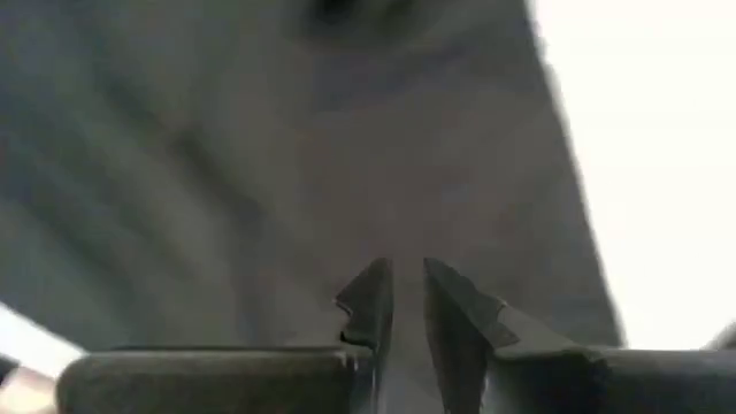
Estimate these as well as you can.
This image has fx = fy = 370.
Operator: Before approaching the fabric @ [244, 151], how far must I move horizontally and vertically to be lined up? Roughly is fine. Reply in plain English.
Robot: Before approaching the fabric @ [244, 151], the arm must first move 66 millimetres to the left and 22 millimetres up.
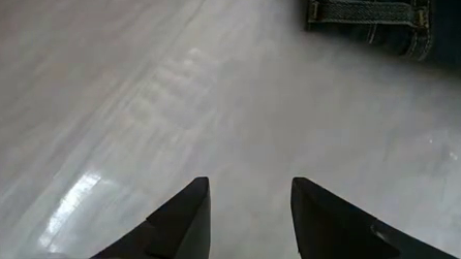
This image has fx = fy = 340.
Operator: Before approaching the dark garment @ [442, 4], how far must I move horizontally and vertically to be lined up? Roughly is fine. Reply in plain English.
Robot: Before approaching the dark garment @ [442, 4], the arm must first move 122 millimetres to the right and 62 millimetres up.
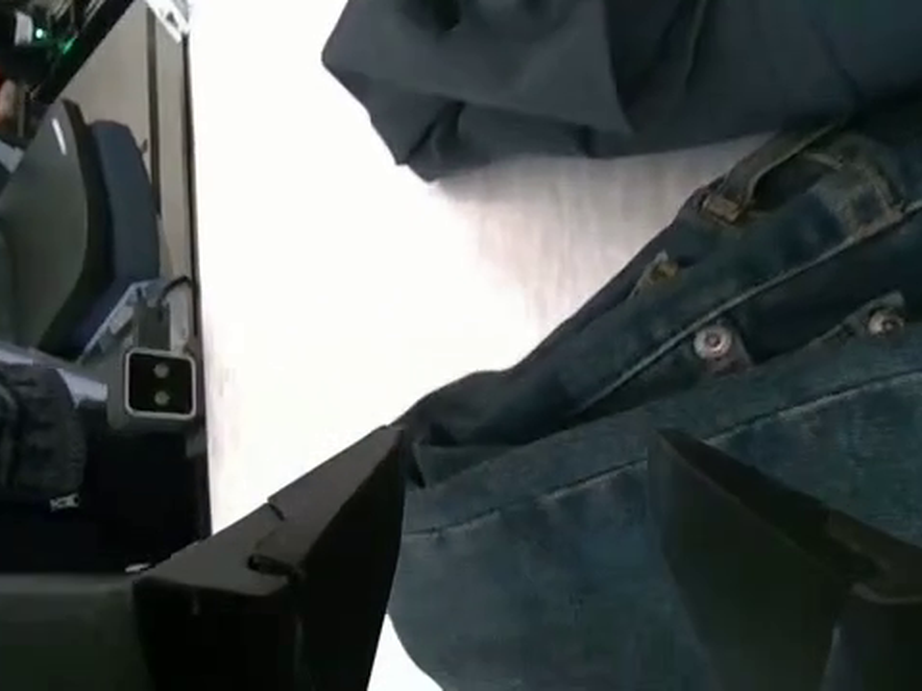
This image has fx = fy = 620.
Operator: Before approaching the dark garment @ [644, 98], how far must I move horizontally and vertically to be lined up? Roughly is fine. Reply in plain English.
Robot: Before approaching the dark garment @ [644, 98], the arm must first move 50 millimetres to the right and 61 millimetres up.
